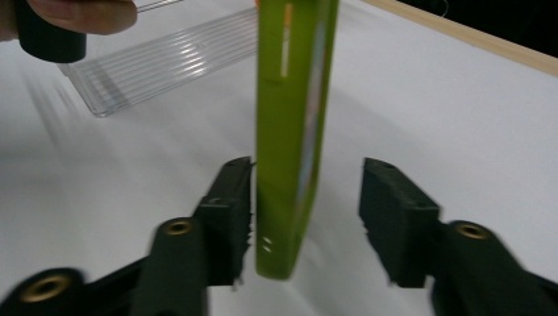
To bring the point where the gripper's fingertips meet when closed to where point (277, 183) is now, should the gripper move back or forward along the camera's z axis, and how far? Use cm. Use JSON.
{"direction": "back", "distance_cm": 2.8}

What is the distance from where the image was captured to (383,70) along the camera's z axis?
29.1 centimetres

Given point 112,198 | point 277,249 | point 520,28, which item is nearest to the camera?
point 277,249

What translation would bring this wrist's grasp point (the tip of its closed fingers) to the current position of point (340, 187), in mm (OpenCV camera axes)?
(33, 14, 85)

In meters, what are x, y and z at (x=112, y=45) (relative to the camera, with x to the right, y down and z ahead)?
(-0.189, -0.128, 0.322)

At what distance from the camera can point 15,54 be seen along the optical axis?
311mm

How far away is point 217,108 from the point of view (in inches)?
9.88

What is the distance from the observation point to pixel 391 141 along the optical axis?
226 mm

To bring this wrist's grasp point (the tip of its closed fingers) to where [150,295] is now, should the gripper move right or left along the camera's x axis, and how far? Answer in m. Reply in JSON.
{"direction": "left", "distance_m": 0.032}

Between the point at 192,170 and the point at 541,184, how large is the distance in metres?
0.246

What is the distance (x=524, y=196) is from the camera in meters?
0.192

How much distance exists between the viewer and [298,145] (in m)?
0.080

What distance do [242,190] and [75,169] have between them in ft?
0.614

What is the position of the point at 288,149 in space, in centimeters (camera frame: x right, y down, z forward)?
(0.3, -0.2, 8.0)

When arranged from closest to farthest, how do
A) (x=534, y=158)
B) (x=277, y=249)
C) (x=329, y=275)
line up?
(x=277, y=249) → (x=329, y=275) → (x=534, y=158)

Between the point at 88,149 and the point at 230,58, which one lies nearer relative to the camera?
the point at 88,149

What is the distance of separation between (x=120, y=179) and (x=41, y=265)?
6.5 cm

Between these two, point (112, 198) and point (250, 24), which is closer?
point (112, 198)

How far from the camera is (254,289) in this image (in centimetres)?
15.4

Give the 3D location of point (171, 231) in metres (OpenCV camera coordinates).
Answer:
(-0.026, 0.018, 0.068)

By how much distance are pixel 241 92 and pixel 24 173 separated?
17.6cm

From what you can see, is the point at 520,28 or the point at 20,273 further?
the point at 520,28

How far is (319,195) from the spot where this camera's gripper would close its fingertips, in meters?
0.085

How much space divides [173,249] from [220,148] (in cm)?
16.2

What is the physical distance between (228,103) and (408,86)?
172 mm

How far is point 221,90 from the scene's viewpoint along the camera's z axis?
0.268 metres

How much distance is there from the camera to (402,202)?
0.072 meters
